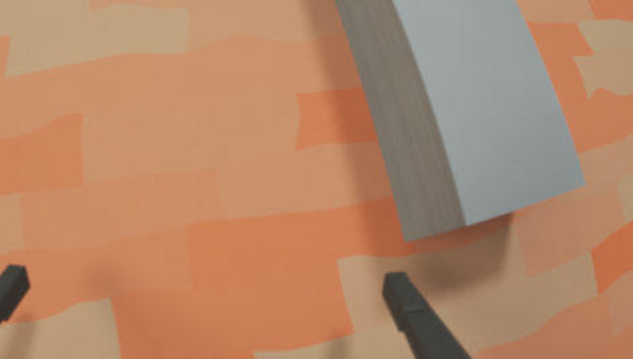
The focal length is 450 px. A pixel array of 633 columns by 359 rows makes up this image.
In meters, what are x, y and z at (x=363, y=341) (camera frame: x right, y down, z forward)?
(0.016, 0.053, 0.141)

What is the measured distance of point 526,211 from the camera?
0.543 feet

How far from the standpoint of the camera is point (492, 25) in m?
0.13

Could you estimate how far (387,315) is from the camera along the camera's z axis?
0.474 feet

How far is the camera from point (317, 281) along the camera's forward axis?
0.14 metres

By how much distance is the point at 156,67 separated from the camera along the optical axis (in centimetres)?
14.6

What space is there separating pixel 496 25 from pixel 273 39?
0.08 metres

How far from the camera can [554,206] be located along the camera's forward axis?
169 millimetres

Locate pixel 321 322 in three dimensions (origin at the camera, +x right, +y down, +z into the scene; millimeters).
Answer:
(2, 46, 139)

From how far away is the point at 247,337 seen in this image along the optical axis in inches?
5.25

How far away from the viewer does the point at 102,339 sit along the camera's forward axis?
0.12 metres
